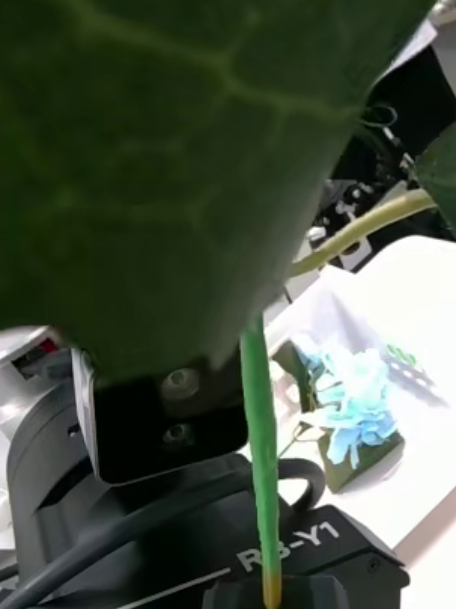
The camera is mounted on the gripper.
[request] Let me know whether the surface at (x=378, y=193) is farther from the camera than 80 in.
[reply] no
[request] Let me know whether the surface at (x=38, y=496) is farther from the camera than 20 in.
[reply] no
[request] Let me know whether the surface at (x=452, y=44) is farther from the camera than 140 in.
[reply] no
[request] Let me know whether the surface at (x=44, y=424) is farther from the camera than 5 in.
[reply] yes
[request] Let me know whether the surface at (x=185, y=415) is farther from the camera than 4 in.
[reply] yes
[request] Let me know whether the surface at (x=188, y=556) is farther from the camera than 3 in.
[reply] yes
